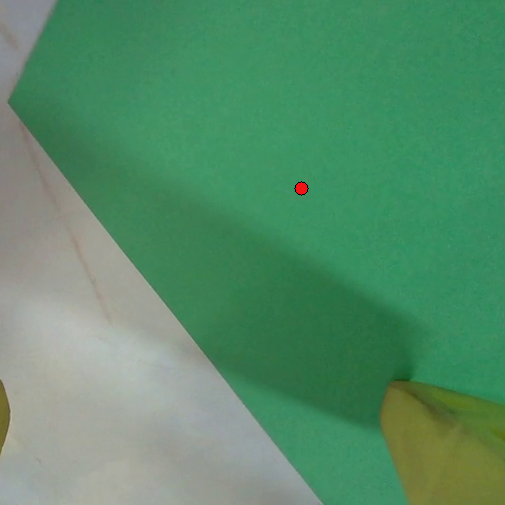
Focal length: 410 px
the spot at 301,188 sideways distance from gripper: right 2.0cm
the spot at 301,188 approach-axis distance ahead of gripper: 1.0cm
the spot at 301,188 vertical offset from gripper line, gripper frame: up 4.7cm
